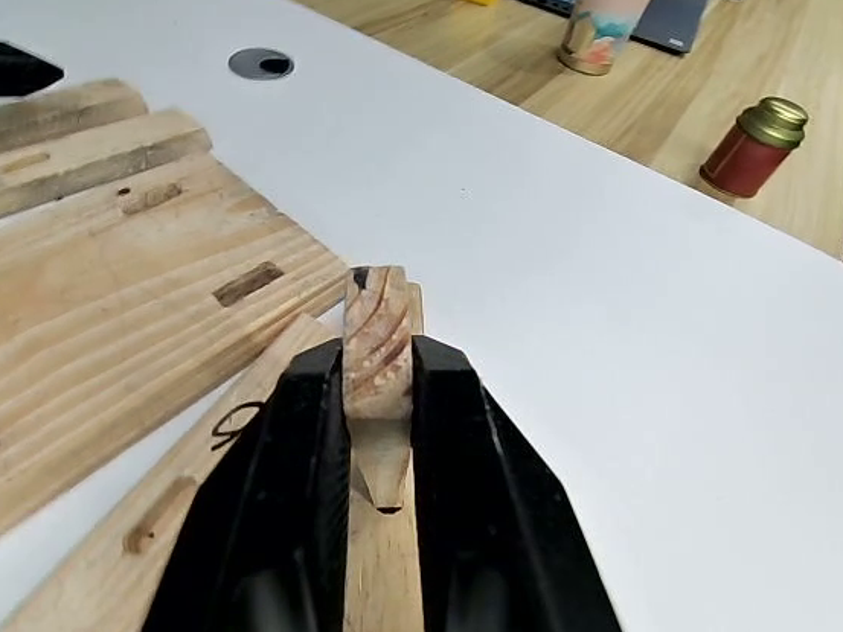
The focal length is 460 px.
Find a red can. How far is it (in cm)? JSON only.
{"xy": [746, 145], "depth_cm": 39.0}
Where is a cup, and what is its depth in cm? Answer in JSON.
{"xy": [593, 34], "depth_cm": 48.4}
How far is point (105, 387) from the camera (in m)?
0.209
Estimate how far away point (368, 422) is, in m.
0.084
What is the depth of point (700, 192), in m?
0.397
